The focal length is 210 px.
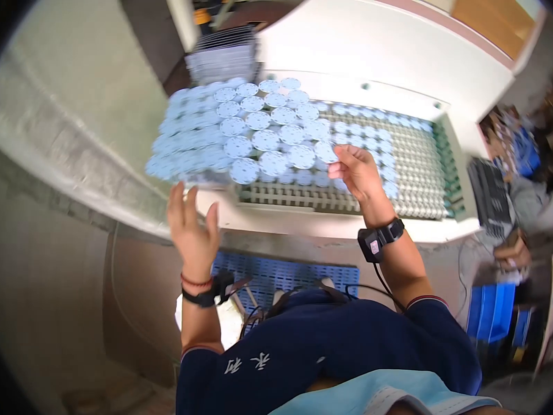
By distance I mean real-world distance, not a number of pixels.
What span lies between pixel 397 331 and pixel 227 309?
0.69 m

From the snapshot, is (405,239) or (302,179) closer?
(405,239)

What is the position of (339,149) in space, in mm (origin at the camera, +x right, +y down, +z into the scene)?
(111, -103, 357)

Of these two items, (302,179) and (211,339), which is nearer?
(211,339)

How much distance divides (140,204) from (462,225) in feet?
3.83

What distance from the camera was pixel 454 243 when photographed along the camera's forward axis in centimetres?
136.0

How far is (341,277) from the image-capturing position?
1370mm

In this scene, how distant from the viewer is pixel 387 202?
0.34m

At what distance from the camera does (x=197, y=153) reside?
0.38m

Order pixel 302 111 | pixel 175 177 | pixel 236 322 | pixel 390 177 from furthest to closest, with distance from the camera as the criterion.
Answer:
pixel 236 322, pixel 390 177, pixel 175 177, pixel 302 111

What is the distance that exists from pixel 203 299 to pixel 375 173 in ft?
1.26

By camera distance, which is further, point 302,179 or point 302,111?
point 302,179

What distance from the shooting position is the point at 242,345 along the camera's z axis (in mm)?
251

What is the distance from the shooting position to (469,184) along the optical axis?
46.4cm

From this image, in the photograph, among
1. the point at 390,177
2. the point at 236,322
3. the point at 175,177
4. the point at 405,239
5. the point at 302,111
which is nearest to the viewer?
the point at 405,239

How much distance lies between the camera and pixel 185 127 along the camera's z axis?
1.312ft

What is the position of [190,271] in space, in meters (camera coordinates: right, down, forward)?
(-0.152, 0.112, 0.342)

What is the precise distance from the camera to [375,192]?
342mm

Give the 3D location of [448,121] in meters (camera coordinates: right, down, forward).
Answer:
(0.623, -0.321, 0.541)

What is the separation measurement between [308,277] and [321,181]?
97.6cm

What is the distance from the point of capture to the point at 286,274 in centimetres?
140.4

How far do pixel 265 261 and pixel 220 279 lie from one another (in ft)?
3.63

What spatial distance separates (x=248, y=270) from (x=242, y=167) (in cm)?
121.3
